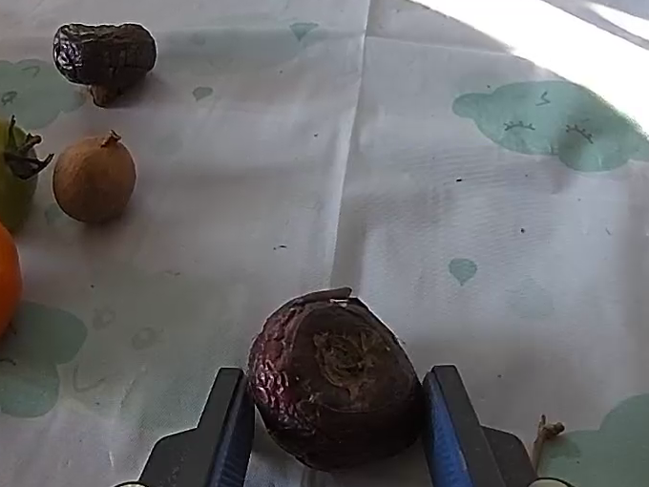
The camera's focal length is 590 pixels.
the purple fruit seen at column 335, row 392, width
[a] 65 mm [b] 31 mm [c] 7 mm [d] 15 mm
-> [b]
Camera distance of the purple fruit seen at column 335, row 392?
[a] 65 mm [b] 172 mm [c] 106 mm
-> [c]
